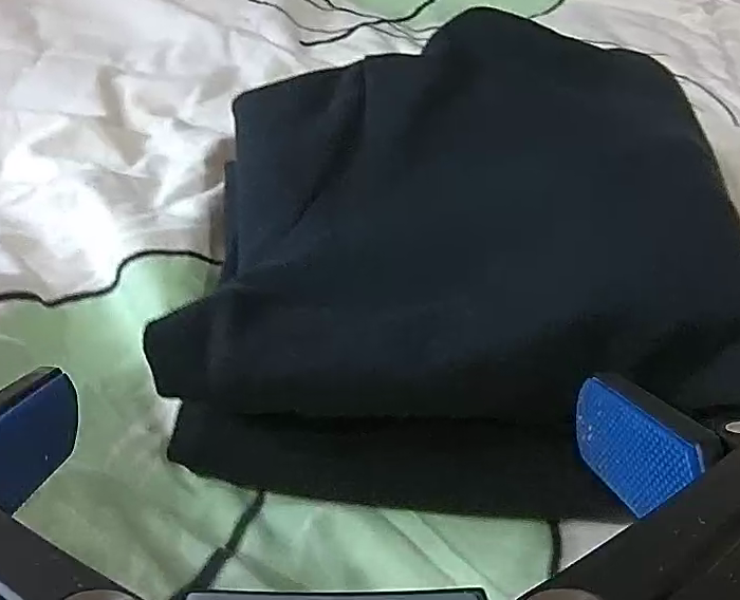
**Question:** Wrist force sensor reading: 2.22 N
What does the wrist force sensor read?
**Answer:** The wrist force sensor reads 2.22 N.

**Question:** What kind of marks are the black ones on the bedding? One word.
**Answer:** Lines

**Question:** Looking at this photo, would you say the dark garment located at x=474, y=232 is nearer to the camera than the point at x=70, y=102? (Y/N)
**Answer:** Y

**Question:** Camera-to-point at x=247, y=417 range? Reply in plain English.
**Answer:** It's roughly 264 millimetres from the lens.

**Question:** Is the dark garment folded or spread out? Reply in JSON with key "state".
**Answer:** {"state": "folded"}

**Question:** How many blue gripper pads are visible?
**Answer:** There are two blue gripper pads visible.

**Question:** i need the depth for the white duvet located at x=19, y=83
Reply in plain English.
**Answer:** 461 millimetres.

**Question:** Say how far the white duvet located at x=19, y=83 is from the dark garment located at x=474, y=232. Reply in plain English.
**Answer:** Estimated: 345 millimetres.

